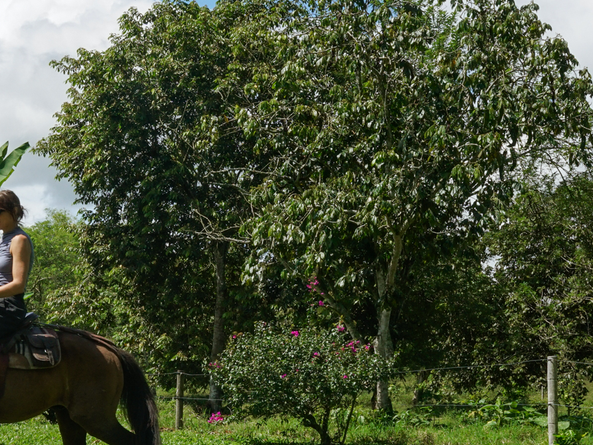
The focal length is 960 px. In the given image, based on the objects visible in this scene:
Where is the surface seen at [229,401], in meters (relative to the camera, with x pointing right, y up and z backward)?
(-1.12, -2.98, -15.89)

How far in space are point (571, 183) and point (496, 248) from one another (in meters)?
2.33

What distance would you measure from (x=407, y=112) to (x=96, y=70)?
10.3 metres

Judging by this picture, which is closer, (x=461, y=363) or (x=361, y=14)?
(x=361, y=14)

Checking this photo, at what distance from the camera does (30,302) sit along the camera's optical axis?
4740cm

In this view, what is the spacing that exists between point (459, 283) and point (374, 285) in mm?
3844

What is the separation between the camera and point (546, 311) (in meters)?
22.5

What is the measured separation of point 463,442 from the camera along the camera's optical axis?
15.7 metres

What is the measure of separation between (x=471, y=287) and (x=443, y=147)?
21.8 feet

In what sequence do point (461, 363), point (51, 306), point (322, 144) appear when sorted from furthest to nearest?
1. point (51, 306)
2. point (461, 363)
3. point (322, 144)

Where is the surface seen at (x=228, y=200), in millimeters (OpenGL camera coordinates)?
(-1743, 558, -24581)

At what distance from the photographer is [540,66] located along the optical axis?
1787 centimetres

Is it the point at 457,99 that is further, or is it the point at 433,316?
the point at 433,316

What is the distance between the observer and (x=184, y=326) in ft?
87.0

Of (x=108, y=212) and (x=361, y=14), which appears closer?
(x=361, y=14)

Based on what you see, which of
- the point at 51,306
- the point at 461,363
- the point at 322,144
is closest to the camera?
the point at 322,144

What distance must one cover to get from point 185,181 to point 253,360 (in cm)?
1024

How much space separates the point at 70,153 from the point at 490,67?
40.8 feet

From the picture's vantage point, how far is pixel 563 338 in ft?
72.4

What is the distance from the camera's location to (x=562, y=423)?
16.0 meters

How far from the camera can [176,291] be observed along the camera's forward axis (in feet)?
84.6

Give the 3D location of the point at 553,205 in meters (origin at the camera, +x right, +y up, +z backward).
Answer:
(5.85, 0.37, -23.10)

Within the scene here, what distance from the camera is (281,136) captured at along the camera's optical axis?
19676 mm
